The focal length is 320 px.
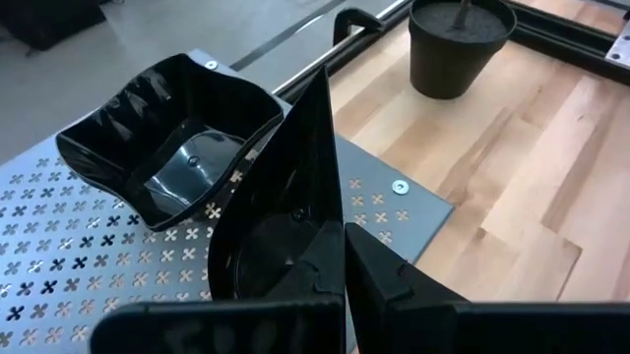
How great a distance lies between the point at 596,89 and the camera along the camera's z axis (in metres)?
0.448

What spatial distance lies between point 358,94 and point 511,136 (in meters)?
0.209

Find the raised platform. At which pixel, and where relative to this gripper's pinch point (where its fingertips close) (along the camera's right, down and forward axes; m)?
[59,246], offset (-0.145, 0.015, 0.055)

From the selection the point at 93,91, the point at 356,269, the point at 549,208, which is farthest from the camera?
the point at 93,91

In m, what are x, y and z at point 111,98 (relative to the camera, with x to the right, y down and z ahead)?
(-0.108, -0.043, 0.165)

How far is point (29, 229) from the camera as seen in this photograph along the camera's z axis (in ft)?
0.559

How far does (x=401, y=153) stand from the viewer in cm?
39.9

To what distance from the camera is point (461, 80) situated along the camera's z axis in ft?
1.352

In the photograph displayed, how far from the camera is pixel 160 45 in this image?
6.003ft

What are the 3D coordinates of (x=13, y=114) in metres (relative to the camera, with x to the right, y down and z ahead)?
(-1.448, -0.313, 1.501)

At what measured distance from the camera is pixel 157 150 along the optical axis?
7.43 inches

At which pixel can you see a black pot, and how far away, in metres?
(460, 44), 0.357 metres

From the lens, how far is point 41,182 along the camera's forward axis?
0.610 ft

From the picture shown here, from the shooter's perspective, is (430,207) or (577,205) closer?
(430,207)

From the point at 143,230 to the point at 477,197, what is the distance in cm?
33.4

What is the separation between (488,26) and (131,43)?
2038 mm

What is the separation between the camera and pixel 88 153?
0.530ft

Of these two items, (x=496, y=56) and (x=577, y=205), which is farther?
(x=496, y=56)

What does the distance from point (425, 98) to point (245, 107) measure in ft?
1.135
